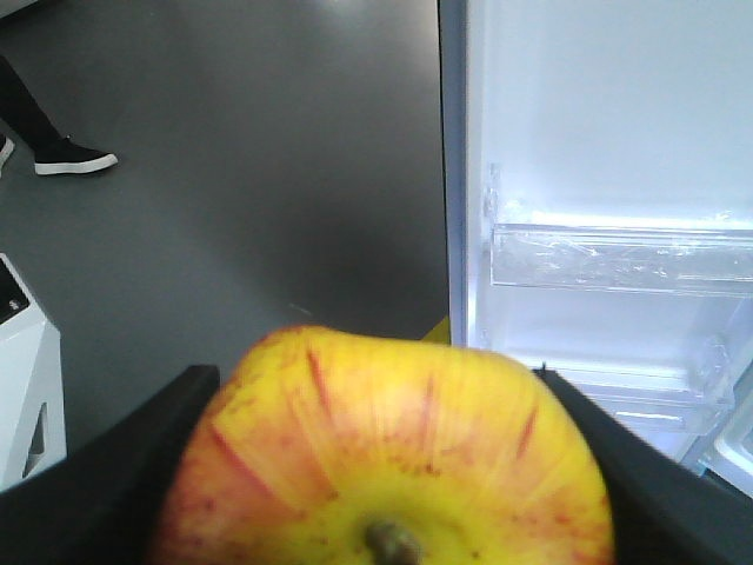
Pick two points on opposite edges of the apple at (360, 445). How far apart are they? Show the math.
True size ≈ 5.8 cm
Endpoints: (187, 445), (586, 445)
Size in pixels = 586 - 187 = 399 px
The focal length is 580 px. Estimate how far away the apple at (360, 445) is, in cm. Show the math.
Distance = focal length × true size / size in pixels = 580 × 5.8 / 399 = 8.4 cm
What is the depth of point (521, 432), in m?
0.082
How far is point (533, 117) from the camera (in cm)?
48.4
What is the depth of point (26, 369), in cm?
56.7
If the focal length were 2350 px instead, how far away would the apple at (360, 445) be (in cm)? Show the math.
Distance = focal length × true size / size in pixels = 2350 × 5.8 / 399 = 34.2 cm
